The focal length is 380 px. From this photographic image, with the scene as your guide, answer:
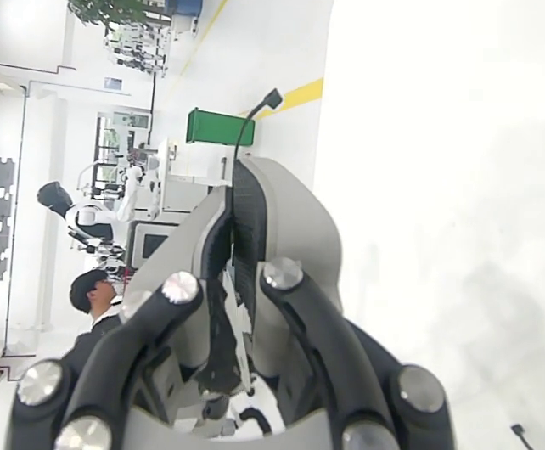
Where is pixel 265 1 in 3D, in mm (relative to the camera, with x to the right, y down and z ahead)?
(-62, -1637, 2587)

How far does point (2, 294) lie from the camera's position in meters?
6.406

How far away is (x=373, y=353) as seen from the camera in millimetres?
83

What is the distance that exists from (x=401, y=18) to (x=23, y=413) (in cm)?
36.5

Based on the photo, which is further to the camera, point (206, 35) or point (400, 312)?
point (206, 35)

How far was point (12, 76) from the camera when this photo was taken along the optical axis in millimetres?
6016

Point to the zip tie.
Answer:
(273, 98)

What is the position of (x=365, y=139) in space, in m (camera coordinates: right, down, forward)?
(0.084, -0.082, 0.360)

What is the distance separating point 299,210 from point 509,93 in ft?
0.640

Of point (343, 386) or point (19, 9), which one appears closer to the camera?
point (343, 386)

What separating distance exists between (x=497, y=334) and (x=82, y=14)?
6.105 metres

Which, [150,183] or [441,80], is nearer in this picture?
[441,80]

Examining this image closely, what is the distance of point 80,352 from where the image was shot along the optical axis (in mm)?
79

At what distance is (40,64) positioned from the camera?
5.951 meters

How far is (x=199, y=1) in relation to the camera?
14.838ft

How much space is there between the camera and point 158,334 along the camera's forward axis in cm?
7.8

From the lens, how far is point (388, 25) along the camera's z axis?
336mm

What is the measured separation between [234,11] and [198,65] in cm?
131.9
